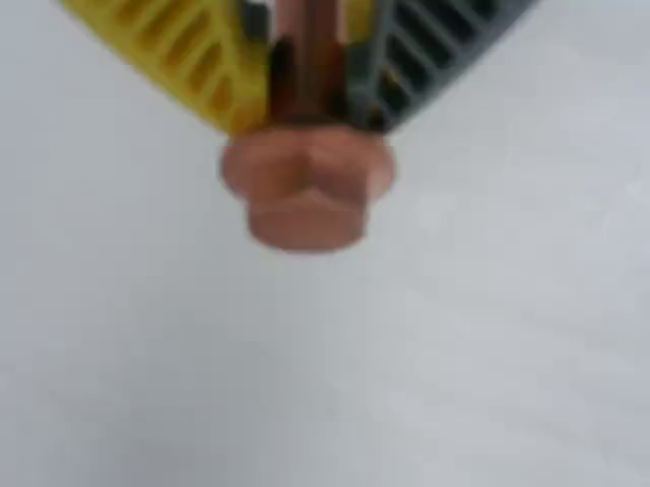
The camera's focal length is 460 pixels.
<question>Please verify whether the lens is less than 16 centimetres from pixel (56, 260).</question>
<answer>No</answer>
<question>How far is pixel (253, 91) from me, looking through this camera? A rough figure will do. Answer in a sentence.</question>
<answer>The estimated depth of pixel (253, 91) from the camera is 8 centimetres.</answer>
<question>Pixel (457, 262) — depth? A rough figure will do. Answer in a sentence.</question>
<answer>Pixel (457, 262) appears at a camera distance of 25 centimetres.</answer>
<question>Find the distance between pixel (457, 262) and pixel (253, 91). A rough figure will do. Answer in a sentence.</question>
<answer>distance from pixel (457, 262) to pixel (253, 91) is roughly 19 centimetres</answer>
<question>Pixel (21, 405) and pixel (581, 383): which is further from the camera? Answer in a sentence.</question>
<answer>Between pixel (21, 405) and pixel (581, 383), the more distant from the lens is pixel (581, 383).</answer>
<question>Can you measure pixel (21, 405) to pixel (56, 260)? A rough figure will do. Answer in a sentence.</question>
<answer>Taking depth into account, pixel (21, 405) and pixel (56, 260) are 7 centimetres apart.</answer>
<question>How far apart are pixel (482, 416) and pixel (135, 414) in real space, point to point? A rough figure will do. Answer in a sentence.</question>
<answer>The vector from pixel (482, 416) to pixel (135, 414) has a length of 17 centimetres.</answer>
